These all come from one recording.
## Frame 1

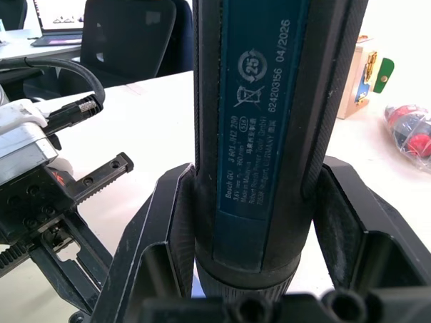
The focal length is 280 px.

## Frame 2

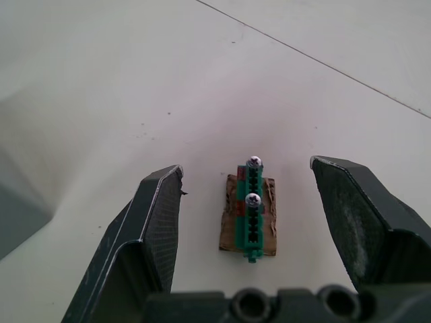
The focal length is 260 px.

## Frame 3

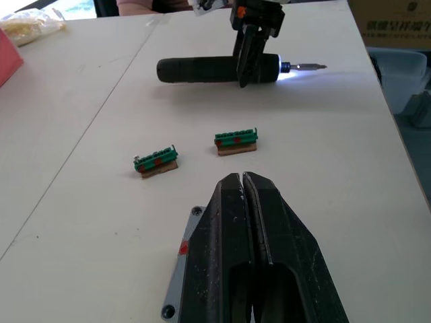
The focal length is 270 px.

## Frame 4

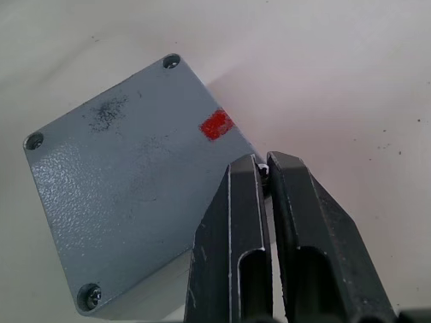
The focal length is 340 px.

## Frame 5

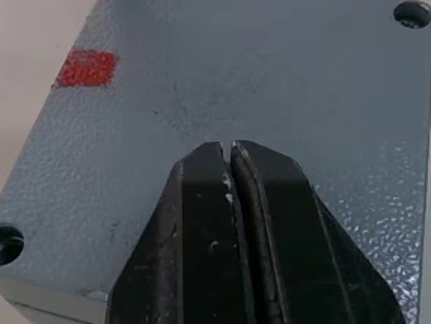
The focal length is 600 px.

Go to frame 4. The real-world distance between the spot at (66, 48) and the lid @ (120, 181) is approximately 6.3 inches.
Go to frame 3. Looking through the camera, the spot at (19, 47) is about 21.6 inches away.
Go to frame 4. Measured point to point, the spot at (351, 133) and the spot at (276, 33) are 3.0 inches apart.
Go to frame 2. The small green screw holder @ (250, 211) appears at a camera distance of 4.1 inches.
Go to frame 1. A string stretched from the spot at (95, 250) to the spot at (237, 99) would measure 4.8 inches.
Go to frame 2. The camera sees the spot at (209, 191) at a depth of 4.7 inches.
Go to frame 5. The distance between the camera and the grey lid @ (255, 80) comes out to 4.4 inches.
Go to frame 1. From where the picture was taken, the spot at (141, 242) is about 2.4 inches away.
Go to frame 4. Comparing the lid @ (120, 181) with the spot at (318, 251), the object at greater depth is the lid @ (120, 181).
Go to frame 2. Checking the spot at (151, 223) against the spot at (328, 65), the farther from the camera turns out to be the spot at (328, 65).
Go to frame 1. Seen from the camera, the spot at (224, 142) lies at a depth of 2.6 inches.
